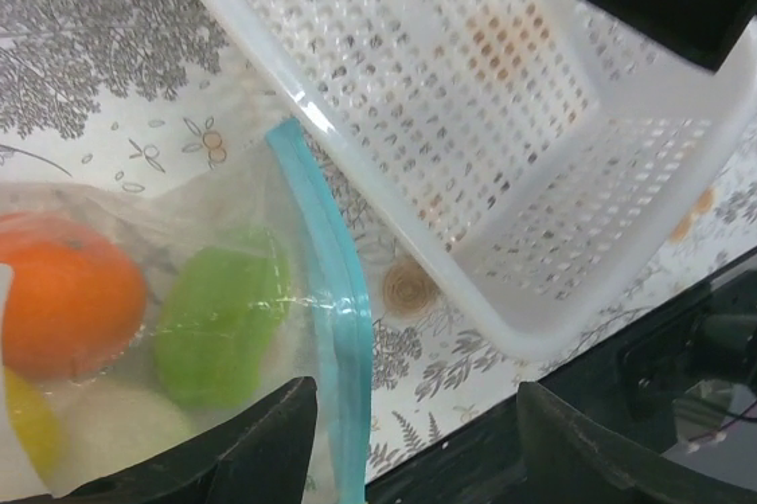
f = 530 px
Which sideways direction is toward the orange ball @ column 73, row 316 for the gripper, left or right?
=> left
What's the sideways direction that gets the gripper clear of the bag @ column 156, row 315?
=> right
